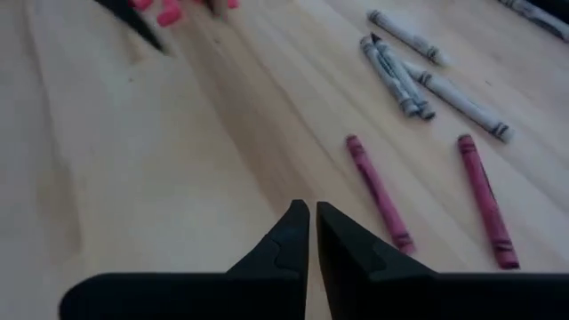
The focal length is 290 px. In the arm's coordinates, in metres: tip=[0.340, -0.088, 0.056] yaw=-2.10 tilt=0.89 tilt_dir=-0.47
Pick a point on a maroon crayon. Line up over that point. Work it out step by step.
Maroon crayon: pixel (402, 239)
Going straight down, the gripper lands at: (315, 251)
Error right in the picture ~ 0.049 m
Error up in the picture ~ 0.005 m
Picture right, in the arm's axes = (cos(yaw), sin(yaw)) = (cos(-2.10), sin(-2.10)) = (-0.505, -0.863)
Picture up, in the arm's axes = (-sin(yaw), cos(yaw)) = (0.863, -0.505)
Move = error right * picture right + error up * picture up = 0.049 * (-0.505, -0.863) + 0.005 * (0.863, -0.505) = (-0.020, -0.045) m
Goal = tip + move = (0.340, -0.088) + (-0.020, -0.045) = (0.320, -0.133) m
Distance to move = sqrt((-0.020)**2 + (-0.045)**2) = 0.049 m
Lined up before moving (within 0.02 m)? 0.049 >= 0.02, so no
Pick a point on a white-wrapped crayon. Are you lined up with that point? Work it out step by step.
White-wrapped crayon: pixel (433, 81)
Going straight down, the gripper lands at: (315, 251)
Error right in the picture ~ 0.090 m
Error up in the picture ~ 0.115 m
Picture right, in the arm's axes = (cos(yaw), sin(yaw)) = (cos(-2.10), sin(-2.10)) = (-0.505, -0.863)
Picture up, in the arm's axes = (-sin(yaw), cos(yaw)) = (0.863, -0.505)
Move = error right * picture right + error up * picture up = 0.090 * (-0.505, -0.863) + 0.115 * (0.863, -0.505) = (0.054, -0.136) m
Goal = tip + move = (0.340, -0.088) + (0.054, -0.136) = (0.394, -0.224) m
Distance to move = sqrt(0.054**2 + (-0.136)**2) = 0.146 m
Lined up (within 0.02 m)? 0.146 >= 0.02, so no
